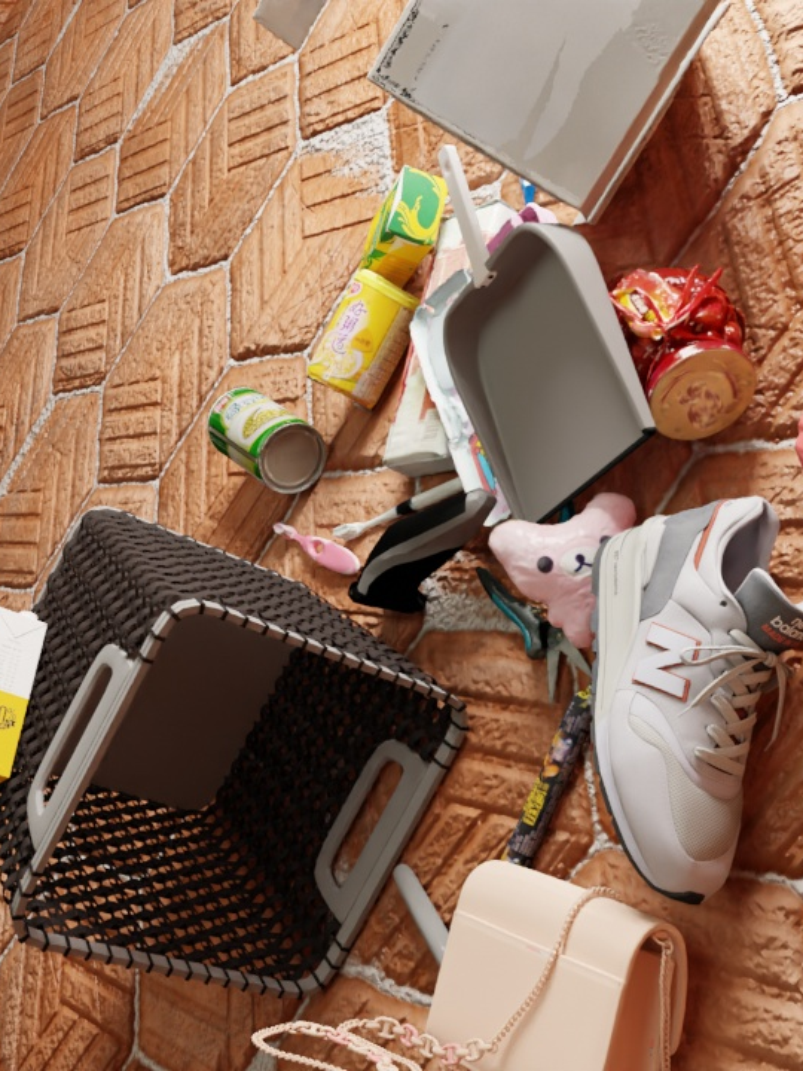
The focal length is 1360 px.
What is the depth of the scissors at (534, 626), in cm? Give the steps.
Edges: (479, 568), (556, 701)
True size parallel to the image plane ≈ 10.5 cm
Size in pixels = √((556 - 479)² + (701 - 568)²) = 154 px
Depth = focal length · true size / size in pixels = 1360 · 10.5 / 154 = 92.7 cm
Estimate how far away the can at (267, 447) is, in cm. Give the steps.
Edges: (212, 406), (320, 476)
True size parallel to the image plane ≈ 11.6 cm
Size in pixels = √((320 - 212)² + (476 - 406)²) = 129 px
Depth = focal length · true size / size in pixels = 1360 · 11.6 / 129 = 122.3 cm
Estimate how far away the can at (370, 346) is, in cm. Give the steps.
Edges: (391, 283), (335, 390)
True size parallel to the image plane ≈ 10.3 cm
Size in pixels = √((391 - 335)² + (390 - 283)²) = 121 px
Depth = focal length · true size / size in pixels = 1360 · 10.3 / 121 = 115.8 cm
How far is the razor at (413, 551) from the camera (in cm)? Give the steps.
Edges: (471, 491), (384, 610)
True size parallel to the image plane ≈ 10.8 cm
Size in pixels = √((471 - 384)² + (610 - 491)²) = 147 px
Depth = focal length · true size / size in pixels = 1360 · 10.8 / 147 = 99.9 cm
